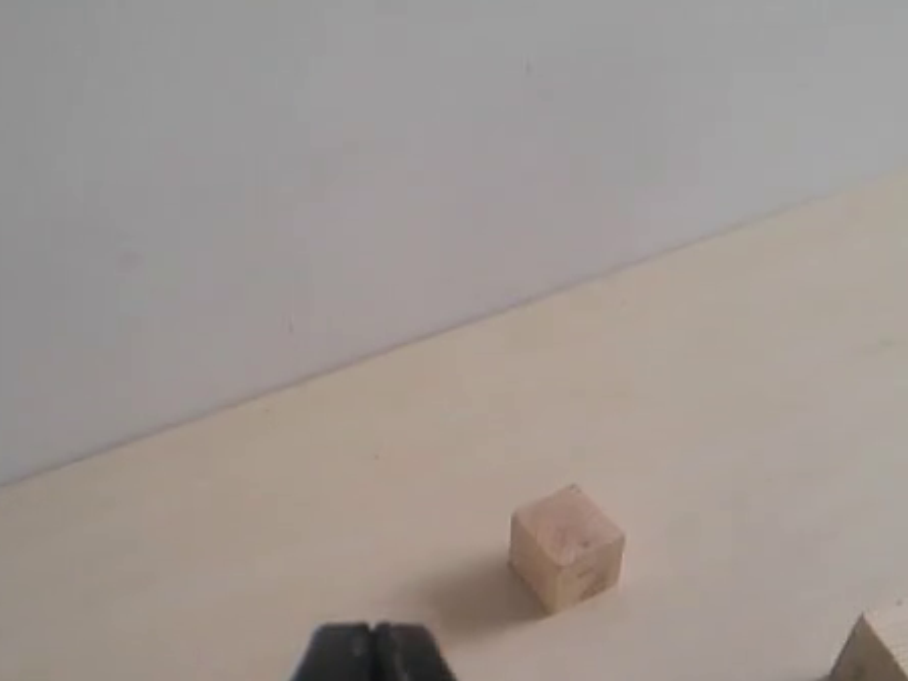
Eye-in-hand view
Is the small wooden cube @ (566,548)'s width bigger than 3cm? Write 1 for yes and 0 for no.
1

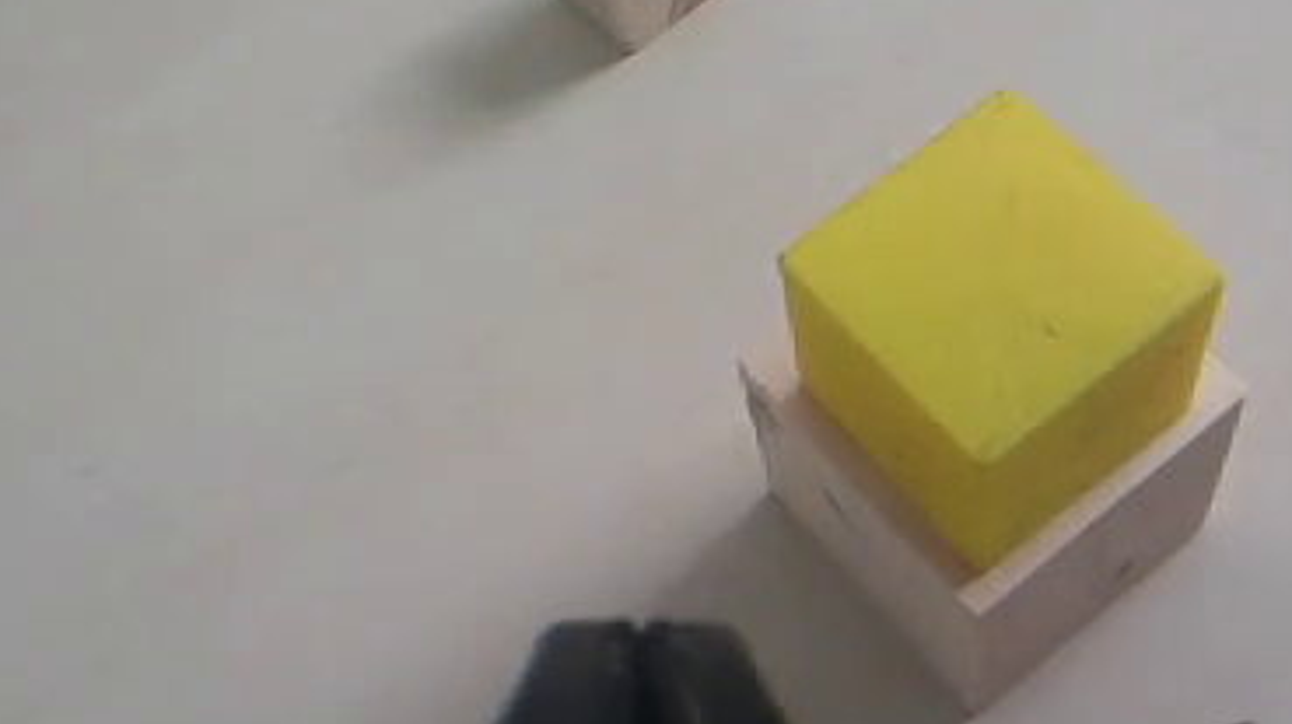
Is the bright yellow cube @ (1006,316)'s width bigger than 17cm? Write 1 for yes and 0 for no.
0

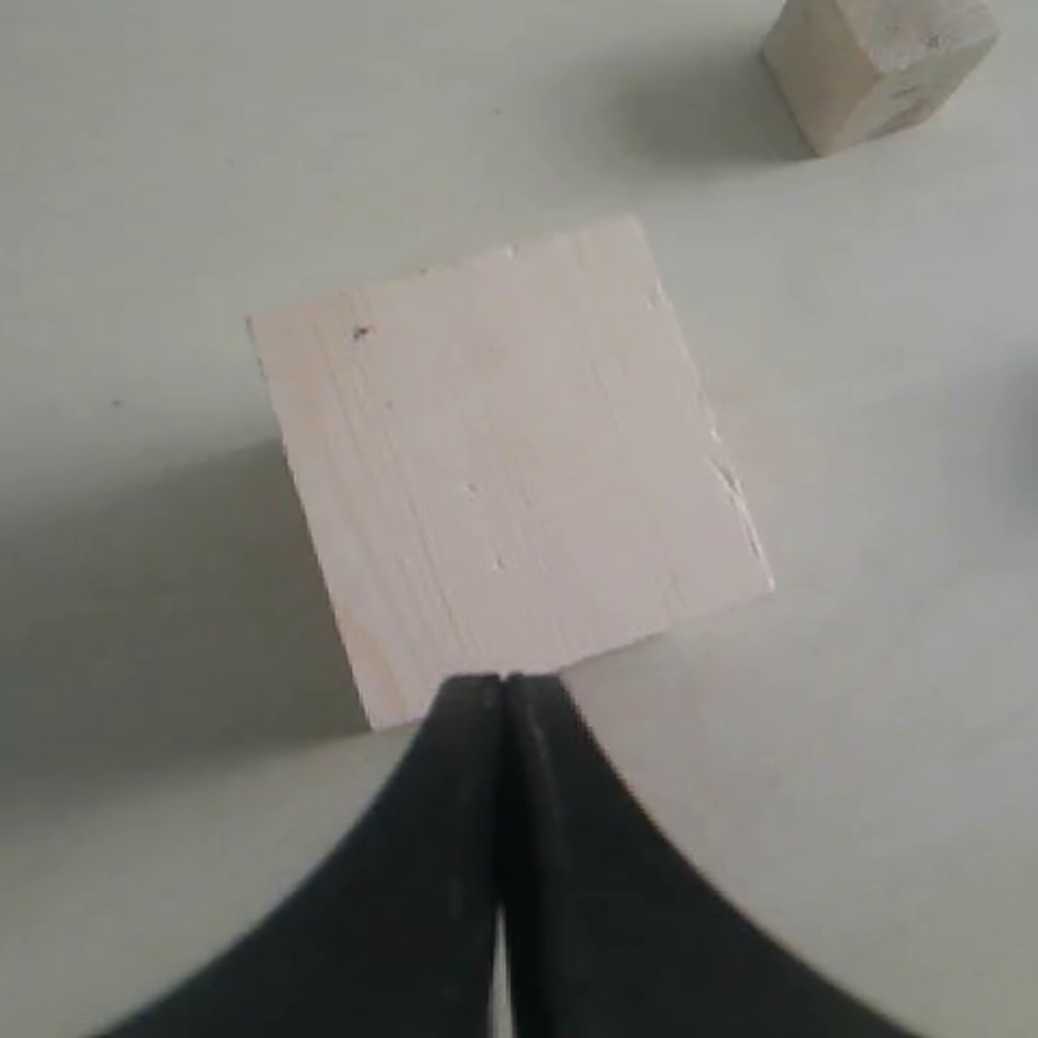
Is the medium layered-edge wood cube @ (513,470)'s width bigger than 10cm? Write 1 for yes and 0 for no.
0

